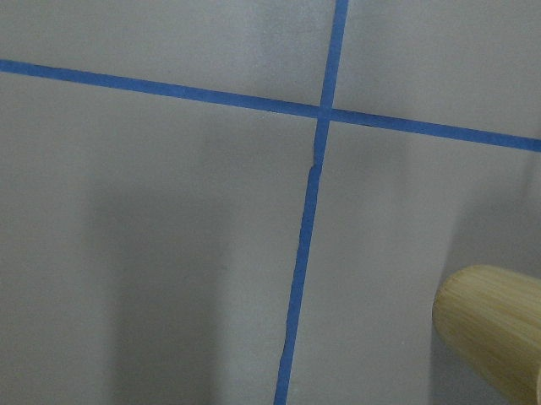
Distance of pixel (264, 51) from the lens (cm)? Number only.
32.0
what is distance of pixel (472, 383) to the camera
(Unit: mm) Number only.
331
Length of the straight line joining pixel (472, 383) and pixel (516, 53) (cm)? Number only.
28.1
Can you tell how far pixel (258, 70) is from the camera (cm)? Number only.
32.0
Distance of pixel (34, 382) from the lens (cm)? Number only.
32.5
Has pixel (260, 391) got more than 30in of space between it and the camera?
no
